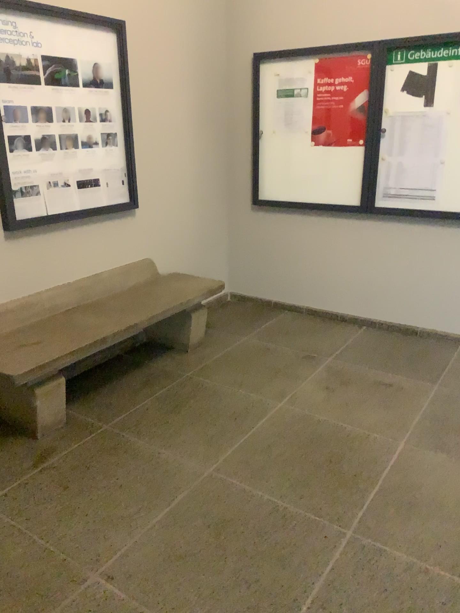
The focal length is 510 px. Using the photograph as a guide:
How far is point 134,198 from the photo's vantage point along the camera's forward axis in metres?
3.39

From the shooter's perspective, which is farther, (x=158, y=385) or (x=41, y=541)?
(x=158, y=385)

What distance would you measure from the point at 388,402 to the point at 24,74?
264 centimetres

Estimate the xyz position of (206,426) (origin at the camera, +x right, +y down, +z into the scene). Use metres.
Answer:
(-0.12, 0.67, 2.68)

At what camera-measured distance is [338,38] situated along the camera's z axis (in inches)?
138

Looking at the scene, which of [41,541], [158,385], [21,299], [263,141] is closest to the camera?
[41,541]

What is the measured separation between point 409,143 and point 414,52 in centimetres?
56

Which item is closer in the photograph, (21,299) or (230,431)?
(230,431)

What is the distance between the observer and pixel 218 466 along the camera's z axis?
7.72 feet

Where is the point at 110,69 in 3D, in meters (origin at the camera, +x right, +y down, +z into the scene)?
(-0.72, -1.40, 3.09)

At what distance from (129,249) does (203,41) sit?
1700 mm

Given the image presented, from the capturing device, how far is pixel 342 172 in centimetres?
373

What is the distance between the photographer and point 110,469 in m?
2.35

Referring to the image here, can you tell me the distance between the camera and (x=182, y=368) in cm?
330

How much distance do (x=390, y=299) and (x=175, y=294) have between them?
5.32ft

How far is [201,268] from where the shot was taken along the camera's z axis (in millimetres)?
4293

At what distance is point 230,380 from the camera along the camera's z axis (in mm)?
3145

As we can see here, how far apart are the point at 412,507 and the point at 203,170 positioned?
2935 mm

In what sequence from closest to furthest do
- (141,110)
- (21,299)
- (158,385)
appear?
(21,299) → (158,385) → (141,110)

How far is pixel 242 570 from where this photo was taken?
71.1 inches

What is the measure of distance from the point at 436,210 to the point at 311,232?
3.11ft

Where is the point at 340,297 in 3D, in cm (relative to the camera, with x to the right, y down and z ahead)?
(88, -2, 402)

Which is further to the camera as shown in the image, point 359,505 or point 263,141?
point 263,141
